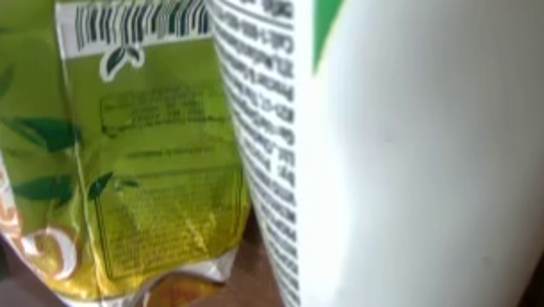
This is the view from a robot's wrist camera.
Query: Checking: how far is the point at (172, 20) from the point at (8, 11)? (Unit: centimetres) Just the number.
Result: 2.8
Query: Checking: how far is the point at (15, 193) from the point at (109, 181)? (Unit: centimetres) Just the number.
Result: 1.8
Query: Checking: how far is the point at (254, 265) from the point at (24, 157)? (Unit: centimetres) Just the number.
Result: 8.6
